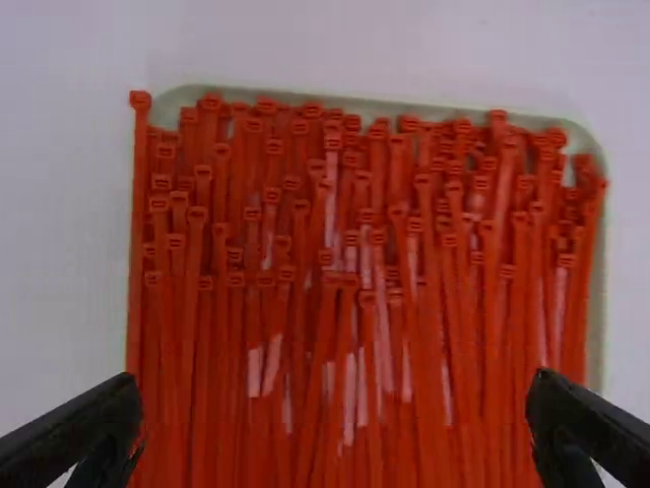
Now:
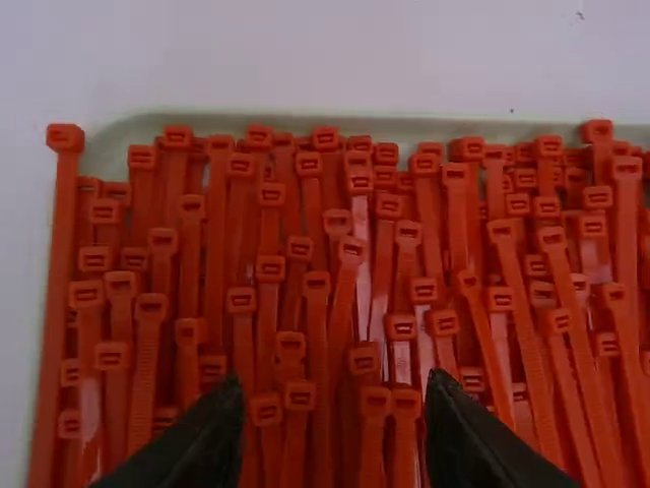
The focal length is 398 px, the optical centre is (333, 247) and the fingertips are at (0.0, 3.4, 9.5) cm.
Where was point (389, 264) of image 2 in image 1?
[348, 197]
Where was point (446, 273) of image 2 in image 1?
[383, 205]
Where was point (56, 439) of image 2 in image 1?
[143, 286]
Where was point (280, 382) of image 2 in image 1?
[275, 264]
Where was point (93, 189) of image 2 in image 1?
[157, 135]
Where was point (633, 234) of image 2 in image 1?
[507, 190]
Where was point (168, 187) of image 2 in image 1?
[205, 136]
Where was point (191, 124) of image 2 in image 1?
[221, 93]
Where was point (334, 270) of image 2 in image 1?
[312, 199]
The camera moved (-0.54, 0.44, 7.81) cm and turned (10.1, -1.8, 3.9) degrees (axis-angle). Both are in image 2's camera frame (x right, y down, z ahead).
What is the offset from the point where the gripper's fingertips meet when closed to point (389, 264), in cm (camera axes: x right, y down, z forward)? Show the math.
Match in image 1: (348, 197)
Lens distortion: small
Corrected for the turn = (348, 197) rotated by (-10.1, 1.8, -3.9) degrees = (359, 266)
Shift in x = 359 - 389 = -30 px
Pixels from centre = 359 - 333 = 26 px
Depth = (focal length * move right - pixels from centre * move ahead) / shift = (398 * (-0.54) - 26 * 7.81) / (-30) = (-214.92 - 203.06) / (-30) = -417.98 / (-30) = 13.9 cm
Right of the camera = (x - centre x) * depth / focal length = (389 - 333) * 13.9 / 398 = 2.0 cm
Down from the camera = (y - centre y) * depth / focal length = (264 - 247) * 13.9 / 398 = 0.6 cm
Offset = (right, down, depth) - fingertips = (2.0, 0.6, 13.9) - (0.0, 3.4, 9.5) = (2.0, -2.8, 4.4) cm
Between the fingers? no
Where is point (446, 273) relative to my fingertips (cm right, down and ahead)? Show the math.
Match in image 1: (383, 205)
Lens distortion: small
Corrected for the turn = (383, 205) rotated by (-10.1, 1.8, -3.9) degrees = (395, 272)
Shift in x = 395 - 446 = -51 px
Pixels from centre = 395 - 333 = 62 px
Depth = (focal length * move right - pixels from centre * move ahead) / shift = (398 * (-0.54) - 62 * 7.81) / (-51) = (-214.92 - 484.22) / (-51) = -699.14 / (-51) = 13.7 cm
Right of the camera = (x - centre x) * depth / focal length = (446 - 333) * 13.7 / 398 = 3.9 cm
Down from the camera = (y - centre y) * depth / focal length = (273 - 247) * 13.7 / 398 = 0.9 cm
Offset = (right, down, depth) - fingertips = (3.9, 0.9, 13.7) - (0.0, 3.4, 9.5) = (3.9, -2.5, 4.2) cm
Between the fingers? no
